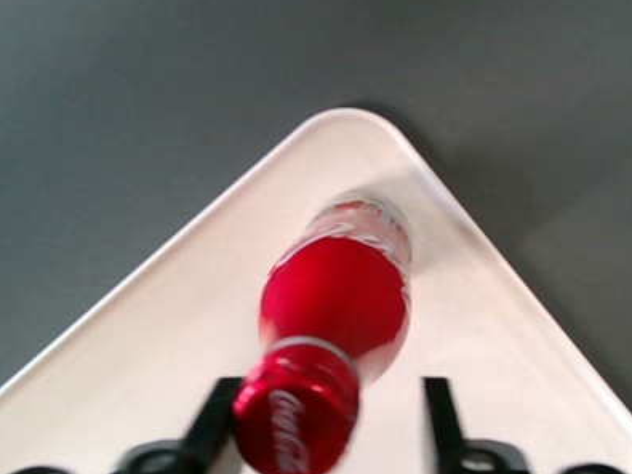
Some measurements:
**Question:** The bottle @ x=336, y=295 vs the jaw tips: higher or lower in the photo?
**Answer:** Higher.

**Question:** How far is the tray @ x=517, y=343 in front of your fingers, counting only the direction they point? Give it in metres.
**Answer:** 0.154 metres.

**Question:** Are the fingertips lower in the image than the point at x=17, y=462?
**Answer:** No.

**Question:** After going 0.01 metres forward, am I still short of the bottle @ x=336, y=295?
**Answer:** Yes

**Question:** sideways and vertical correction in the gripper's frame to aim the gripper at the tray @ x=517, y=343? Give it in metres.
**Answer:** 0.087 metres to the right / 0.040 metres down.

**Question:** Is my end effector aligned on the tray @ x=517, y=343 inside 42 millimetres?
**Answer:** No

